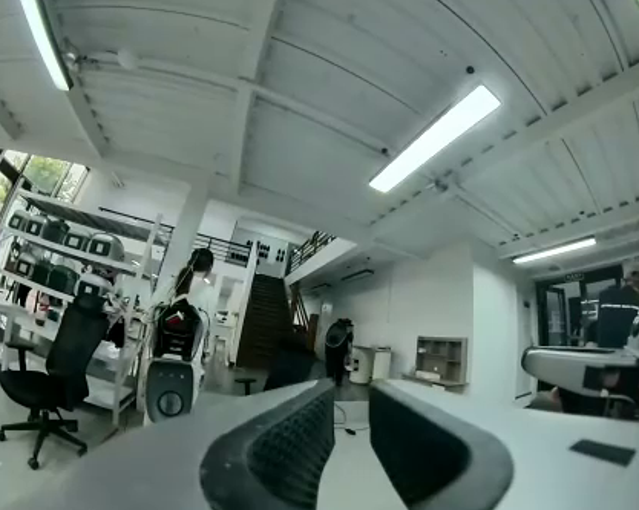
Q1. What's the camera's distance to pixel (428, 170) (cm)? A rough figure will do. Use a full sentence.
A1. The camera sees pixel (428, 170) at a depth of 215 centimeters.

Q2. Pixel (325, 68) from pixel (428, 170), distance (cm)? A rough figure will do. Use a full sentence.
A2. The straight-line distance between pixel (325, 68) and pixel (428, 170) is 139 centimeters.

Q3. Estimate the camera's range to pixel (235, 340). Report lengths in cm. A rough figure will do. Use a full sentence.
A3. The camera sees pixel (235, 340) at a depth of 423 centimeters.

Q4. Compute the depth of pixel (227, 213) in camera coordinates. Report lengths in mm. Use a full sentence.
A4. The range from the camera to pixel (227, 213) is 8217 millimeters.

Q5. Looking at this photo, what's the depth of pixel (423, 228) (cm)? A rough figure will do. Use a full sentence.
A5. In camera coordinates, pixel (423, 228) has a depth of 326 centimeters.

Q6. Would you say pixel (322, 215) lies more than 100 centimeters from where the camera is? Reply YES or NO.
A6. YES

